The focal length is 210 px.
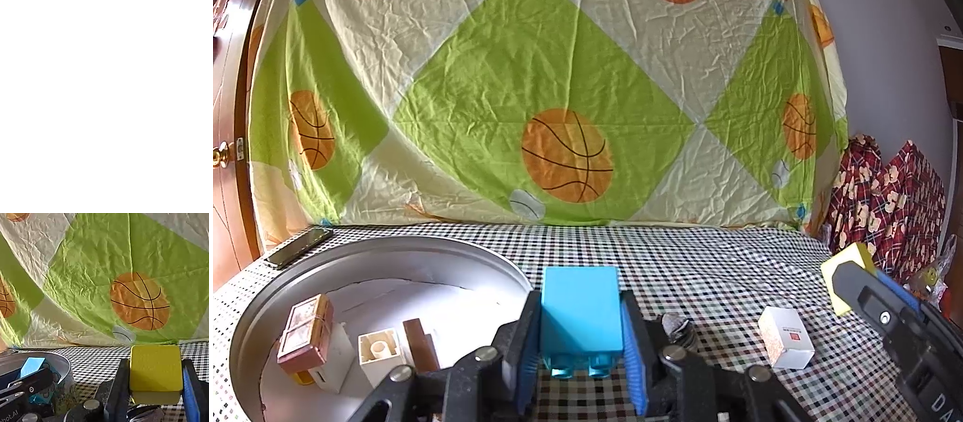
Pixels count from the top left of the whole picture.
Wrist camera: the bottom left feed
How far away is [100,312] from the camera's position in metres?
0.579

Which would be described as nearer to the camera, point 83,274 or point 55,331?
point 83,274

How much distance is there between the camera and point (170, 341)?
20.98 inches

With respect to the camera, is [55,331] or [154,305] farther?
[55,331]

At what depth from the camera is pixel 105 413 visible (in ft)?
0.251

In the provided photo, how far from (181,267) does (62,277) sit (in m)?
0.331

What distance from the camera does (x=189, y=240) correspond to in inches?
17.56

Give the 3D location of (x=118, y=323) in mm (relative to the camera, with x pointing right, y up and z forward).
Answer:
(39, -16, 569)

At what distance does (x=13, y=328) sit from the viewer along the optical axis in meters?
0.700

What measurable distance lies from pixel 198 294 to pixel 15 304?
59.7 centimetres

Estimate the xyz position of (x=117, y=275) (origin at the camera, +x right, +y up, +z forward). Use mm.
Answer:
(33, 108, 530)

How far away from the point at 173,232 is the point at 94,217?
218 mm

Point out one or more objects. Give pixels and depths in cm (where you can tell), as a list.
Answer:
- yellow block (155, 368): 10.5 cm
- tin (64, 368)
- blue brick (32, 365): 20.6 cm

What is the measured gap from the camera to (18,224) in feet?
2.032

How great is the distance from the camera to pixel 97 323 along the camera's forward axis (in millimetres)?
602

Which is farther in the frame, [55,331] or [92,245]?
[55,331]

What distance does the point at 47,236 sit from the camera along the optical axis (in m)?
0.585
